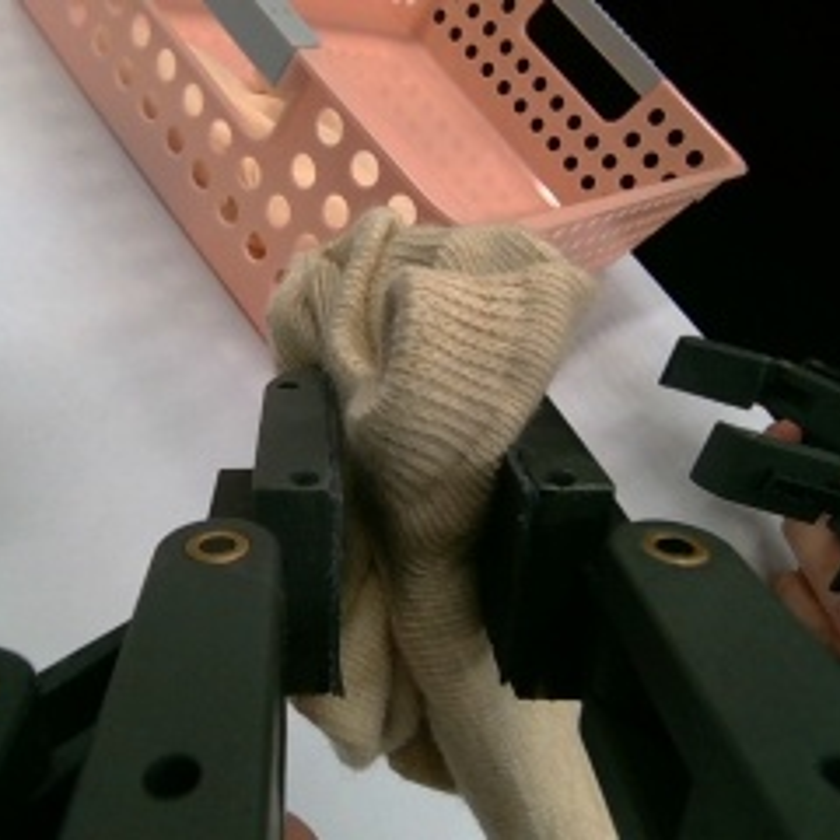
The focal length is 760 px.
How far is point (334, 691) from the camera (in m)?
0.085
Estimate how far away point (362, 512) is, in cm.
9.8
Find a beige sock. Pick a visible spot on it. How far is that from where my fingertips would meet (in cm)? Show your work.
Where the fingertips would meet: pixel (388, 433), depth ≈ 11.2 cm
Beige sock: pixel (418, 404), depth ≈ 8.7 cm
Forward = object depth - fingertip depth = 8.7 - 11.2 = -2.5 cm
Right of the fingertips ≈ 0.1 cm
Down from the fingertips ≈ -0.4 cm
Distance = sqrt(forward^2 + right^2 + down^2) = sqrt((-2.5)^2 + 0.1^2 + (-0.4)^2) = 2.5 cm
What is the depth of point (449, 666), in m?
0.094
